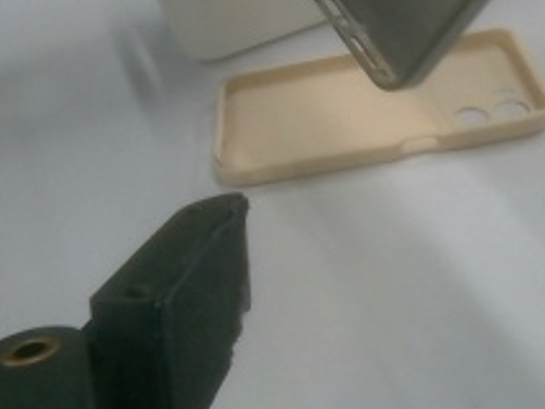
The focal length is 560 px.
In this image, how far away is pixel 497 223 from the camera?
223mm

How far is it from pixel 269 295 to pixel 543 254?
0.366 feet

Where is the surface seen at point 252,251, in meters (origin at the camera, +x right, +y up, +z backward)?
(-0.008, -0.020, -0.246)

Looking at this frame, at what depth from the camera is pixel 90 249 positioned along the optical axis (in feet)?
0.888

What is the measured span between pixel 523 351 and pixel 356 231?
8.5 centimetres

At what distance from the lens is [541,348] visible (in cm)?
18.5

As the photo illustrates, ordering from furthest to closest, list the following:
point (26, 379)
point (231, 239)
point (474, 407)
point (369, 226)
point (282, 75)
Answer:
point (282, 75) → point (369, 226) → point (474, 407) → point (231, 239) → point (26, 379)

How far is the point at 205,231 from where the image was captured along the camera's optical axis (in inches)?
3.49

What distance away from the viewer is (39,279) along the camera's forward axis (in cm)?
26.6

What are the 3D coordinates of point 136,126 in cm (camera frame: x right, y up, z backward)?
(-7.2, 4.3, -32.2)

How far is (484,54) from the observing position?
0.294m

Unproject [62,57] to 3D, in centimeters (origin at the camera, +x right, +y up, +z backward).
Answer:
(-13.2, 9.5, -38.7)

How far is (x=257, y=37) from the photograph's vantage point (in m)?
0.338

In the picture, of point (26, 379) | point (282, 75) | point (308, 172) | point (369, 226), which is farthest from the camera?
point (282, 75)

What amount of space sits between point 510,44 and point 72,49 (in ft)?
0.912

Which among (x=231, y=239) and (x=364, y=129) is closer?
(x=231, y=239)

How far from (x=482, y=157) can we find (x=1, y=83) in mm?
300

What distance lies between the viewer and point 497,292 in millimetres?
203

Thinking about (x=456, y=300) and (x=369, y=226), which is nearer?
(x=456, y=300)

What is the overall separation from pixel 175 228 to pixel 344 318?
0.448ft

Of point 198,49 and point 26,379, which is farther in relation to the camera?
point 198,49

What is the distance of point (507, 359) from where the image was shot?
0.186 meters

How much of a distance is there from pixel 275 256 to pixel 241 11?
0.513 feet
